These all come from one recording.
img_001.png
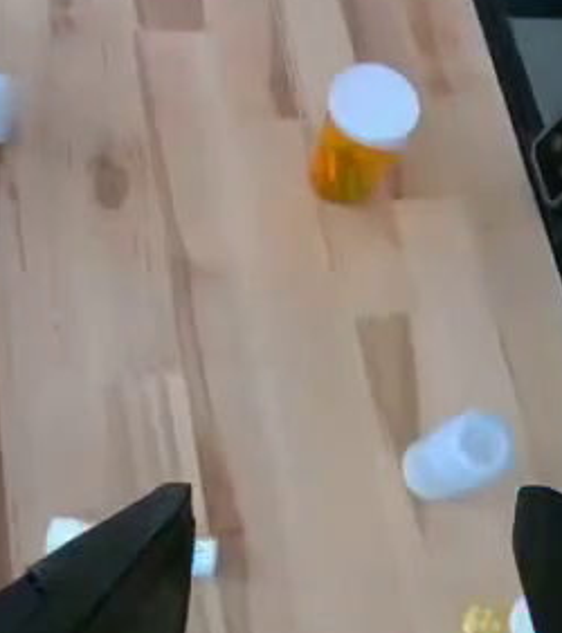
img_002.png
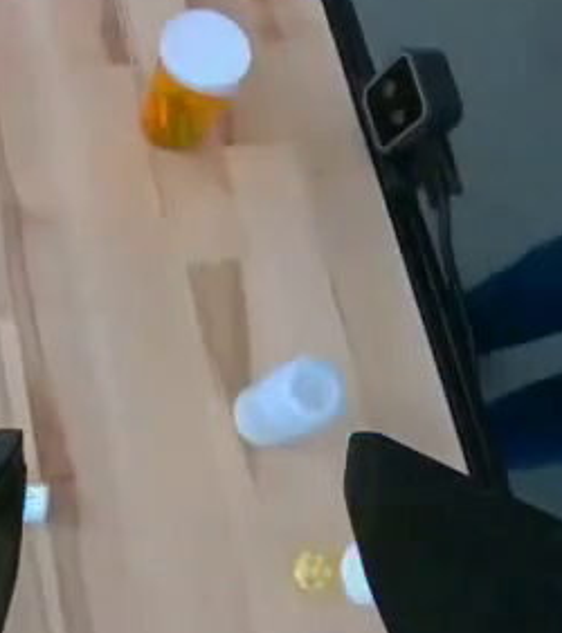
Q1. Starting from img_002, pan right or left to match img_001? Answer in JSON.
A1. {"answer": "left"}

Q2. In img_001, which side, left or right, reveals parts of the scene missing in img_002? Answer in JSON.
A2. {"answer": "left"}

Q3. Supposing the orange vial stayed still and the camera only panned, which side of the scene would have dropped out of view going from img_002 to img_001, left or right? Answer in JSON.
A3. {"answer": "right"}

